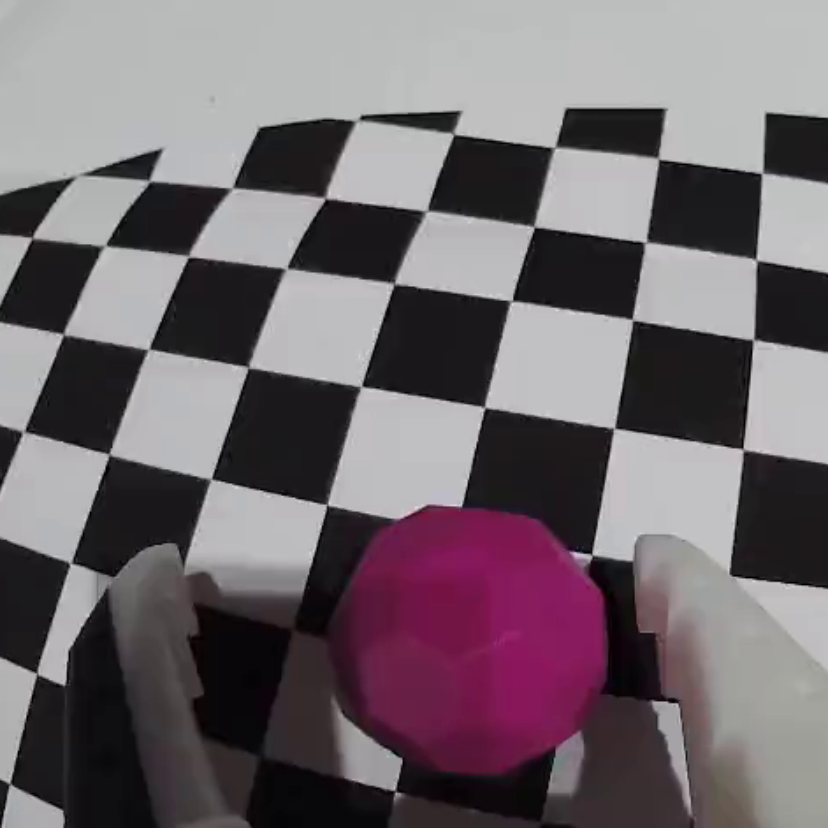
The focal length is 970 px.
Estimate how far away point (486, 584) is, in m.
0.104
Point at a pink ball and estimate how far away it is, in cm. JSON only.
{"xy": [473, 633], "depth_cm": 10.1}
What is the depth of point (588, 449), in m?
0.145
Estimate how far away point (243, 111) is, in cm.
18.6
